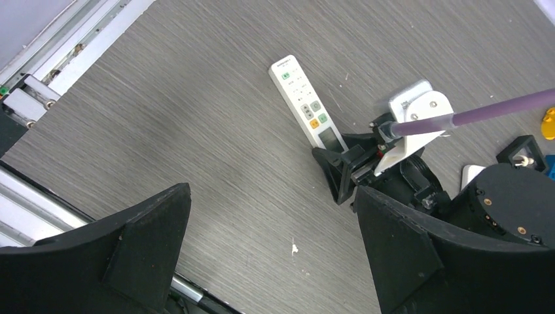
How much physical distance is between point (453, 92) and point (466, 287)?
47.2 centimetres

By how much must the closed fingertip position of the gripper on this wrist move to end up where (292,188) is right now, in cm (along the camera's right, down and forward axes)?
(2.3, 2.1, 21.8)

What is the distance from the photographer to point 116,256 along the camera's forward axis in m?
0.081

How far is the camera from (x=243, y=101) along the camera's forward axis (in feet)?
1.162

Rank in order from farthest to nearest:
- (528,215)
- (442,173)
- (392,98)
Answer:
(442,173) > (392,98) > (528,215)

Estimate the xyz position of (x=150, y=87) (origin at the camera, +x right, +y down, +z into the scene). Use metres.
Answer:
(-0.147, -0.081, 0.325)

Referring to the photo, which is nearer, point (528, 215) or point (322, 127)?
point (528, 215)

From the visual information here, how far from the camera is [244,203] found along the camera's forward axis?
1.146 ft

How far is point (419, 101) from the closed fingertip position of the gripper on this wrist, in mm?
136

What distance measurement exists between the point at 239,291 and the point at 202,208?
4.41 inches

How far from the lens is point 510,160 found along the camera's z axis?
0.450 metres

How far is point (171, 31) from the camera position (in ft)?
1.095

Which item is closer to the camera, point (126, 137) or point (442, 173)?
point (126, 137)

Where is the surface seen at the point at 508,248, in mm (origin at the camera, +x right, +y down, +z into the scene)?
(54, 21, 65)

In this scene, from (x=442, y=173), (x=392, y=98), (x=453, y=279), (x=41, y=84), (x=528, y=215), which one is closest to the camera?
(x=453, y=279)

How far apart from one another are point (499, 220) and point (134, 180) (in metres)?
0.331

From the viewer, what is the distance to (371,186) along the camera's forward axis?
0.260 meters

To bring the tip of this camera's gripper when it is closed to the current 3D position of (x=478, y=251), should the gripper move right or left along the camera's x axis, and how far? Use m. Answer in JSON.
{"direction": "right", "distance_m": 0.047}

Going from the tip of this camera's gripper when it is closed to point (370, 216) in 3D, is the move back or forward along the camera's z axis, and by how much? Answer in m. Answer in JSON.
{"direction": "back", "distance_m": 0.023}

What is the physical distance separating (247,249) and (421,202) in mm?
205

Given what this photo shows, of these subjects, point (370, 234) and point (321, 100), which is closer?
point (370, 234)

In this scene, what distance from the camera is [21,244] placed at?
283 millimetres

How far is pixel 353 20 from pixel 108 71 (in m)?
0.328

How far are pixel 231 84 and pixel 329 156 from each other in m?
0.150

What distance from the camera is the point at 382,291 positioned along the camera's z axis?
4.48 inches

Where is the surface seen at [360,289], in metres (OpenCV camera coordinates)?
(0.114, 0.182, 0.388)

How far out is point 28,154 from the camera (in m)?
0.290
